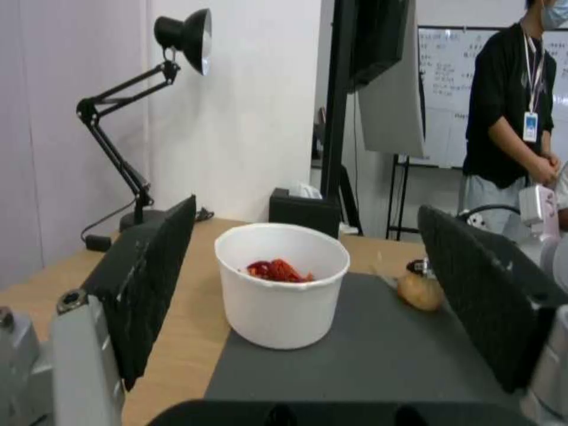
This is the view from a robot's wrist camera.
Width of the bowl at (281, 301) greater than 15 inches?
No
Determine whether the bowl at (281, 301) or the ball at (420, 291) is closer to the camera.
The bowl is nearer.
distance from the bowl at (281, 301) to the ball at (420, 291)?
Somewhere around 11.5 inches.
